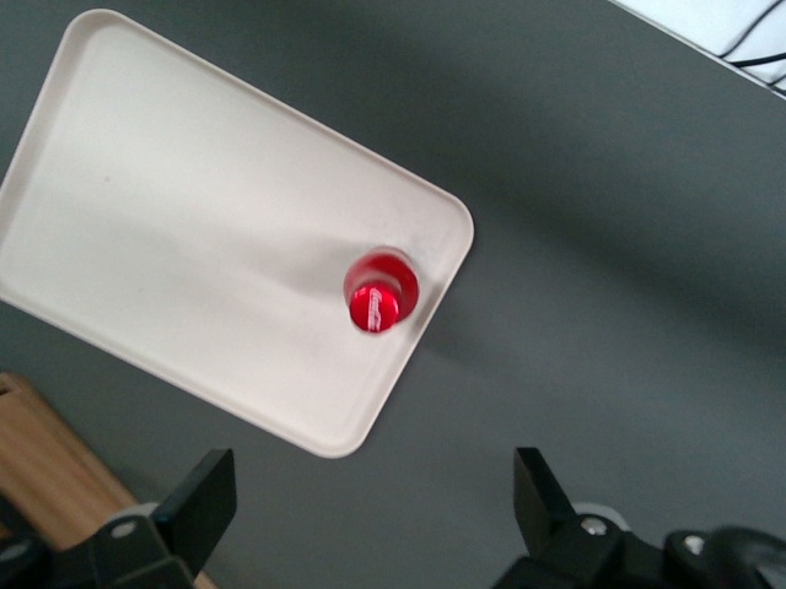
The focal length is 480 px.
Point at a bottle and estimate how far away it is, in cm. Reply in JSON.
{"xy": [381, 282], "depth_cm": 25.5}
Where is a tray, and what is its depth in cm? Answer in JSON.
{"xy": [187, 221], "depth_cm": 42.0}
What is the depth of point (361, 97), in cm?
40.9
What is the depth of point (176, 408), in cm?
44.5
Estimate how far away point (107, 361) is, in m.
0.437
